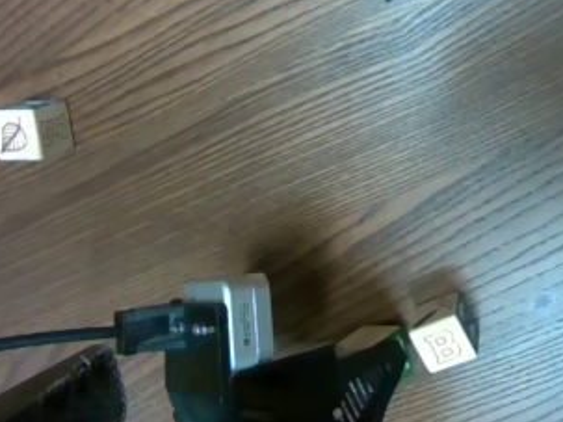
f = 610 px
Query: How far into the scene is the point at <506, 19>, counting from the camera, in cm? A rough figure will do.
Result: 29cm
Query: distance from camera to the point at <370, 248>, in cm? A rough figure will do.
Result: 37cm
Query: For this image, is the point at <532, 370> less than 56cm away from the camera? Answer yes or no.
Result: yes
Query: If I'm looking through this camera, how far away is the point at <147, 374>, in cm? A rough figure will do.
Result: 46cm
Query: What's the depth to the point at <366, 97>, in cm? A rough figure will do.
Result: 33cm
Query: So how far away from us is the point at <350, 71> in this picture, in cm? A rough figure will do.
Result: 33cm
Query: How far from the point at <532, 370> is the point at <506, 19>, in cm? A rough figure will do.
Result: 21cm
